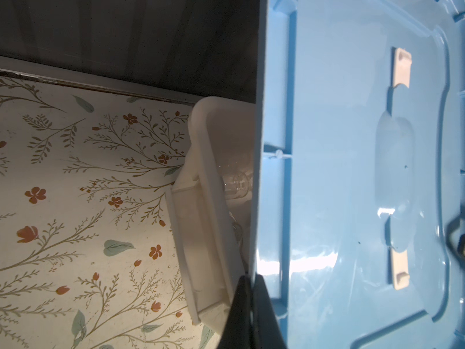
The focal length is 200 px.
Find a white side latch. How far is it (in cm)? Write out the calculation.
Location: (403, 57)
Edge pixels: (400, 84), (404, 49)
Apparent size = sqrt((404 - 400)^2 + (84 - 49)^2) = 35 px
Physical size ≈ 2.6 cm
Depth = focal length * physical size / apparent size = 200 * 2.6 / 35 = 14.9 cm
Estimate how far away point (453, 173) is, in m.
0.179
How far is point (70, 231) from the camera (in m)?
0.223
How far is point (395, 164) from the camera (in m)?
0.146
